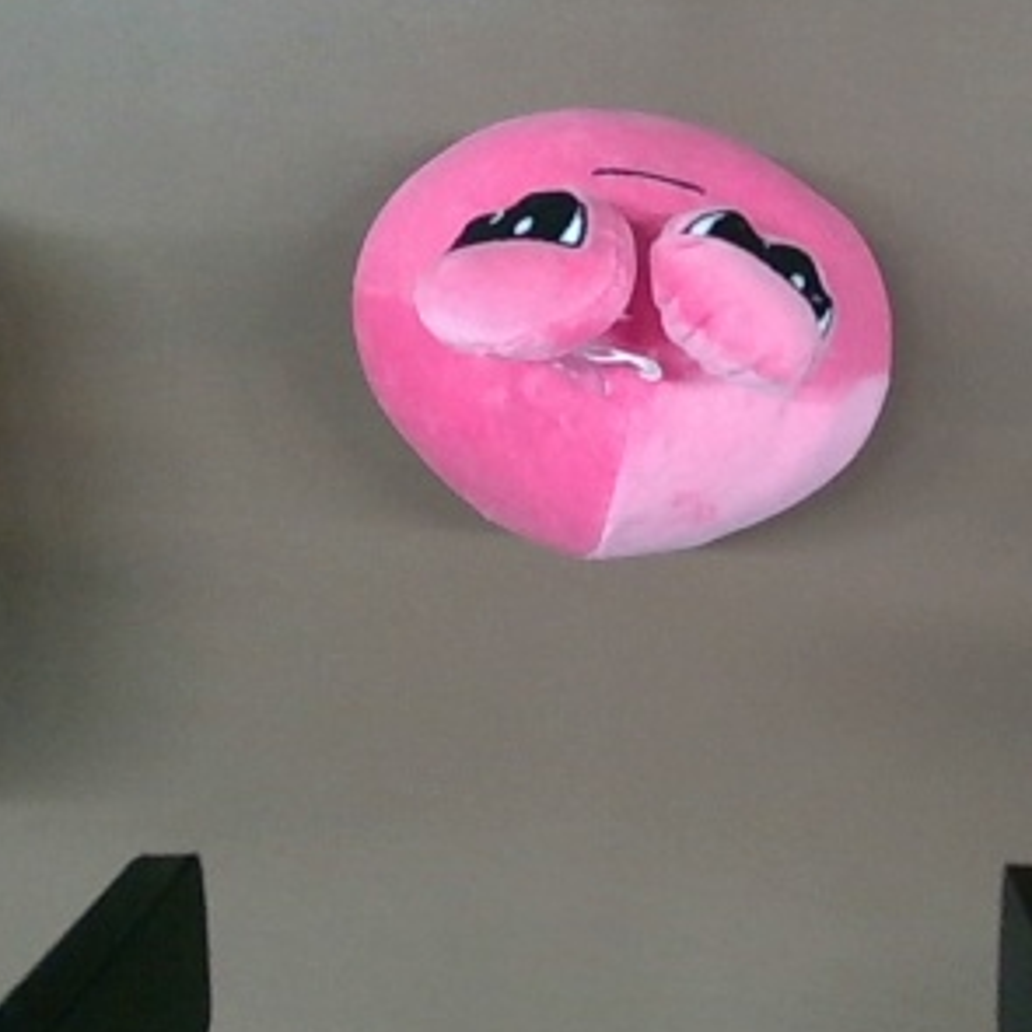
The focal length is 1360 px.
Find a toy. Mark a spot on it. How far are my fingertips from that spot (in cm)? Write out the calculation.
Where the fingertips would meet: pixel (619, 900), depth: about 16.4 cm
Toy: pixel (624, 334), depth: about 40.0 cm
Ahead = object depth - fingertip depth = 40.0 - 16.4 = 23.6 cm
Right of the fingertips: about -1.4 cm
Down from the fingertips: about -8.1 cm
Distance = sqrt(ahead^2 + right^2 + down^2) = sqrt(23.6^2 + (-1.4)^2 + (-8.1)^2) = 25.0 cm
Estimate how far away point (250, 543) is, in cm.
56.4
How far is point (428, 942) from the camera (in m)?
0.599
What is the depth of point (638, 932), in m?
0.597
